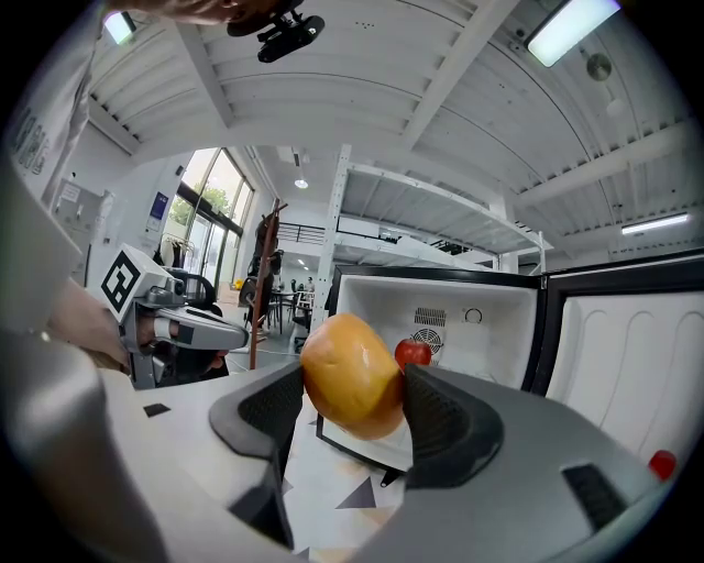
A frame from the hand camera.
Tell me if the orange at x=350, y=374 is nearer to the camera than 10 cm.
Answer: Yes
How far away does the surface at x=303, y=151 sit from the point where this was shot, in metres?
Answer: Around 3.784 m.
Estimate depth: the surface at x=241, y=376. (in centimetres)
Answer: The surface at x=241, y=376 sits about 6.0 cm away.
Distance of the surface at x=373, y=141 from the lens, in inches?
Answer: 54.0 in from the camera.
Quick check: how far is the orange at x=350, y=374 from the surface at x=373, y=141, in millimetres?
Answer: Looks like 1952 mm.
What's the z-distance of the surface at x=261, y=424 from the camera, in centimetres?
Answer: Depth: 5.0 cm.
